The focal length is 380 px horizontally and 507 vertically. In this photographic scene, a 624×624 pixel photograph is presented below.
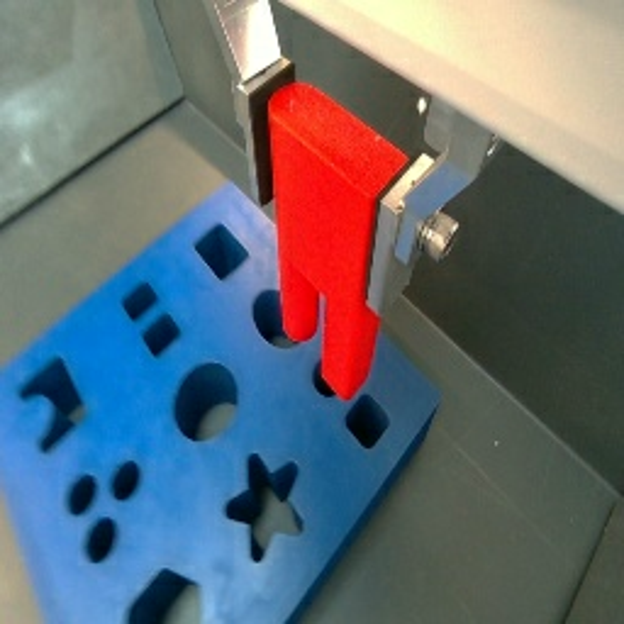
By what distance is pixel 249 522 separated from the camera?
0.258 metres

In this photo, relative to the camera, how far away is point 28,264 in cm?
38.7

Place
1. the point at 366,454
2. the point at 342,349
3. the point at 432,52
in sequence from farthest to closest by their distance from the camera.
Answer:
the point at 366,454 → the point at 342,349 → the point at 432,52

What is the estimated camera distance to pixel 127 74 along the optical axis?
47.1cm

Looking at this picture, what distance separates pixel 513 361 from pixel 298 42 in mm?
268

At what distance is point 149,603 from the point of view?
218 mm

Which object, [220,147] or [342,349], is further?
[220,147]

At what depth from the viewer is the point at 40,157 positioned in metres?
0.429

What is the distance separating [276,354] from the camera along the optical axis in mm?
266

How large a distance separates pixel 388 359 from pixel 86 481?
205 mm

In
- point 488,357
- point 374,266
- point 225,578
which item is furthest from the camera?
point 488,357

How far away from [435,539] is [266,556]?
0.387 feet

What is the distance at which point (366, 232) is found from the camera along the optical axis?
11.5 centimetres

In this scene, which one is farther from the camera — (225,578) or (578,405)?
(578,405)

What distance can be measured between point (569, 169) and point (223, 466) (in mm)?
214

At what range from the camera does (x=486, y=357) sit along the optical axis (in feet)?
0.992

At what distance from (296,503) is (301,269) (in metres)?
0.119

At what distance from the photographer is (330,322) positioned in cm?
15.7

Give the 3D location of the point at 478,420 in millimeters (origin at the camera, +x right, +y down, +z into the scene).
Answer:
(133, 62, 288)

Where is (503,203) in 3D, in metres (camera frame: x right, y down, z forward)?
(0.135, -0.055, 0.256)

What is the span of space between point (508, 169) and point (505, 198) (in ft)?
0.049

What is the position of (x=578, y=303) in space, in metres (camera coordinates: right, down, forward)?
(0.175, -0.004, 0.241)

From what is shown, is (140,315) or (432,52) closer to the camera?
(432,52)
